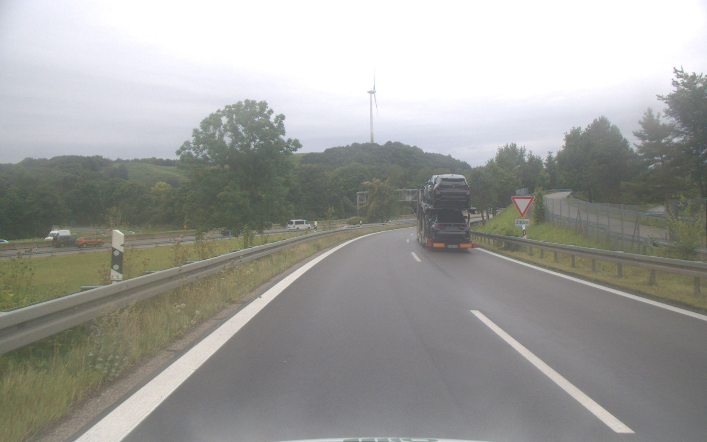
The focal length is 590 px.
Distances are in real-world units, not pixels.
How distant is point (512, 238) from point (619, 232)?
6002 millimetres

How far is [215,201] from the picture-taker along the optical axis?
5241 cm

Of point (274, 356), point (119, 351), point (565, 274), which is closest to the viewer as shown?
point (119, 351)

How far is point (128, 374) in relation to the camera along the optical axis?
5733 millimetres

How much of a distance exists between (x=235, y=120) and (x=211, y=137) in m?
4.12

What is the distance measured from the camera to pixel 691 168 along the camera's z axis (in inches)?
1755

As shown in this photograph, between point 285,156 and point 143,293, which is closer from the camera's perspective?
point 143,293

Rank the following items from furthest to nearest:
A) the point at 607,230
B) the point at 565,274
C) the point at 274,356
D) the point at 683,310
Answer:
the point at 607,230 > the point at 565,274 > the point at 683,310 > the point at 274,356

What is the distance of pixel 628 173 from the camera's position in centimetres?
6682

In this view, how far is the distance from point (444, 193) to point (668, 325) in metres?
18.8

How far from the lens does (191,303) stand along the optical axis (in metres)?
9.08

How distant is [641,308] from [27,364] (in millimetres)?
10240

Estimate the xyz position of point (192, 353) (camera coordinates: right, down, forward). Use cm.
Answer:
(-188, 147, 671)

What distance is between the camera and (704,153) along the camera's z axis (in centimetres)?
3983

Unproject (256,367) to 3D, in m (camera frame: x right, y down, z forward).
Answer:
(-1.07, 1.48, 6.17)

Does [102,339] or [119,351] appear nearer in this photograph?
[119,351]

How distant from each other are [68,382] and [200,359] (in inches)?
67.9

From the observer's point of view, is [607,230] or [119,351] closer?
[119,351]

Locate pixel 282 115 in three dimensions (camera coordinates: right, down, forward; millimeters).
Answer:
(-6745, -8538, 52533)

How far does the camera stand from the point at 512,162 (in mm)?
30318

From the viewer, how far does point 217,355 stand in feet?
21.6

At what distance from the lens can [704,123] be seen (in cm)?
3937

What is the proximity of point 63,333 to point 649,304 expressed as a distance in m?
10.4
